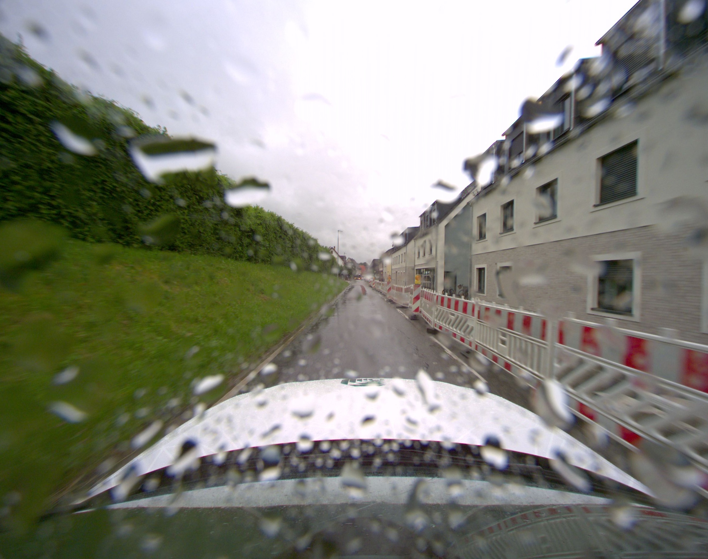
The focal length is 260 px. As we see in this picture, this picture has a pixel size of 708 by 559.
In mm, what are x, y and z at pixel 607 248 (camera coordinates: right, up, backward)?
(6616, 783, -7044)

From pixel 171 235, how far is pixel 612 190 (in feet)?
41.9

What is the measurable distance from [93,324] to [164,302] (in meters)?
1.40

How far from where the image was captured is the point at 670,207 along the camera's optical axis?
5634 millimetres

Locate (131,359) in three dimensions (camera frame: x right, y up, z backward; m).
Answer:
(-2.86, -1.01, -3.34)

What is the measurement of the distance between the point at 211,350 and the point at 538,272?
10615mm

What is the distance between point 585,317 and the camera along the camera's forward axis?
7.70m

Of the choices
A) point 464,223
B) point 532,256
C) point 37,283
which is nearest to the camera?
point 37,283

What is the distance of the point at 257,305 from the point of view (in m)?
7.67

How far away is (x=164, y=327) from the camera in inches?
171

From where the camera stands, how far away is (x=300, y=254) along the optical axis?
2591cm

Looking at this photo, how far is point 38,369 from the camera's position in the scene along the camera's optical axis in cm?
263

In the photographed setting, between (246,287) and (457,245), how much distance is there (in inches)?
741

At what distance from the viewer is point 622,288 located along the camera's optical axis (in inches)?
269

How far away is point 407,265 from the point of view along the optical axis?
1457 inches

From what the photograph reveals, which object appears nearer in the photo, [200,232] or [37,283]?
[37,283]

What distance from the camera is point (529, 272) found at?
10241mm

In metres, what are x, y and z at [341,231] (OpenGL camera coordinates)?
(-2.46, 6.58, -37.84)

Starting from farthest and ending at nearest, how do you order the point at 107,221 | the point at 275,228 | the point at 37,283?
the point at 275,228 > the point at 107,221 > the point at 37,283

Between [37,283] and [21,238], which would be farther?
[21,238]

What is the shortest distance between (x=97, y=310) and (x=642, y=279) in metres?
10.5

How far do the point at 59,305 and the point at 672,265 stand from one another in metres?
10.6

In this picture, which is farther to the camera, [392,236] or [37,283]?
[392,236]
